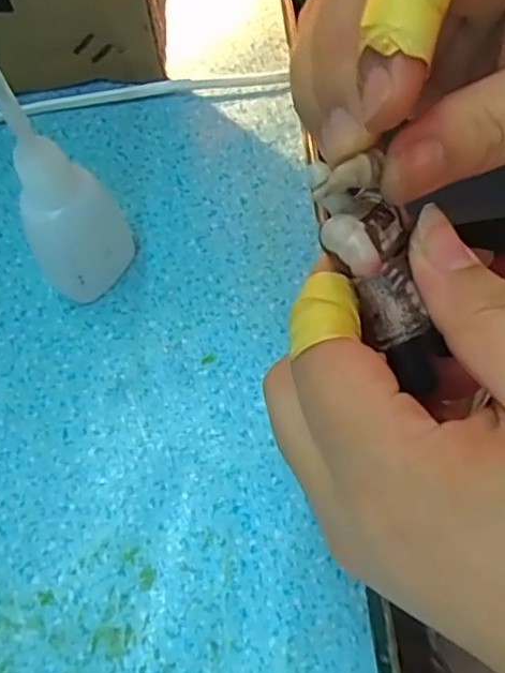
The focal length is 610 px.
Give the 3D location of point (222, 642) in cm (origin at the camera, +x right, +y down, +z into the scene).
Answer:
(-0.9, 8.8, 17.5)

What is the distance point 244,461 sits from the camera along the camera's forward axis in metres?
0.199

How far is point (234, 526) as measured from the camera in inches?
7.46

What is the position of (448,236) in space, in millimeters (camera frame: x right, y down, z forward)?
(47, -24, 146)

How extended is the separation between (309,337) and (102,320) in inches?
4.34

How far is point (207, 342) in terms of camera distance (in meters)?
0.220

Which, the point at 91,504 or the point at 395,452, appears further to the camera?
the point at 91,504

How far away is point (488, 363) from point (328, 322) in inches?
1.43

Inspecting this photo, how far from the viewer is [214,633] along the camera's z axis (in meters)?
0.176

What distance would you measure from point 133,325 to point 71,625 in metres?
0.100

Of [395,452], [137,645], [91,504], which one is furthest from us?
[91,504]

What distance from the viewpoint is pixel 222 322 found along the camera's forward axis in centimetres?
22.3

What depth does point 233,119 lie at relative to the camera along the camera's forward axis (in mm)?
267

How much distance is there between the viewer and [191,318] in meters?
0.224

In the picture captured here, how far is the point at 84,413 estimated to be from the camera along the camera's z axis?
0.685 ft

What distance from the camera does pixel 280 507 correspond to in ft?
0.629

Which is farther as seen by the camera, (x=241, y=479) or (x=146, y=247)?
(x=146, y=247)

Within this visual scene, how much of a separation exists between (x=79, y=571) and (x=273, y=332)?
0.101 meters

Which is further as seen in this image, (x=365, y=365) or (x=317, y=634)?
(x=317, y=634)

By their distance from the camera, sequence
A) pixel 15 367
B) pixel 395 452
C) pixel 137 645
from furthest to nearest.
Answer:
pixel 15 367 → pixel 137 645 → pixel 395 452

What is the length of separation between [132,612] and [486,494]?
115mm

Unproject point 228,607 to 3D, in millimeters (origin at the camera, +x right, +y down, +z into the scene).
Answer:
(-7, 80, 180)

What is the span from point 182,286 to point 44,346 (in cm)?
5.5
